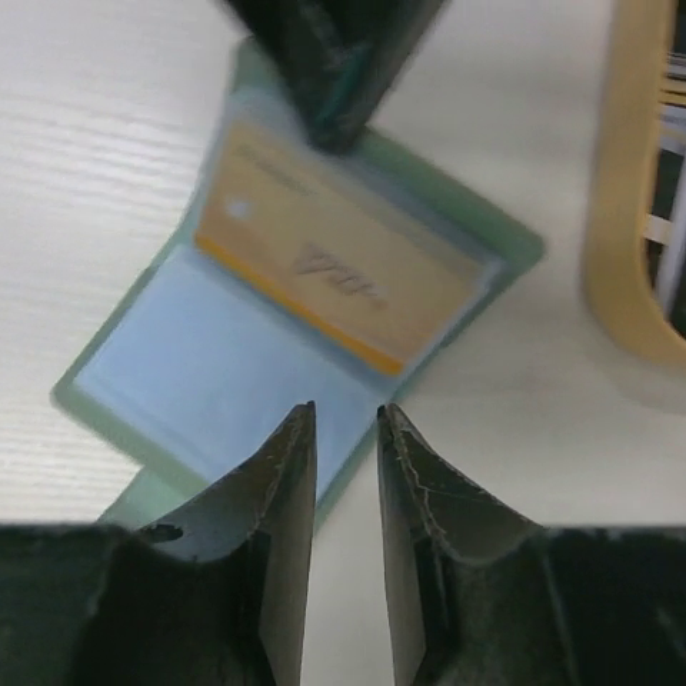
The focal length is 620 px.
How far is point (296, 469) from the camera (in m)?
0.101
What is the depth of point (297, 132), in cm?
17.2
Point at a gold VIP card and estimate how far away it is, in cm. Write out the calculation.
Pixel: (360, 270)
Edges: (211, 182), (452, 325)
Size in the image = sqrt((452 - 211)**2 + (325 - 182)**2) = 280 px
True size ~ 8.8 cm
Depth = focal length * true size / size in the image = 620 * 8.8 / 280 = 19.5 cm
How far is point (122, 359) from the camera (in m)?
0.221
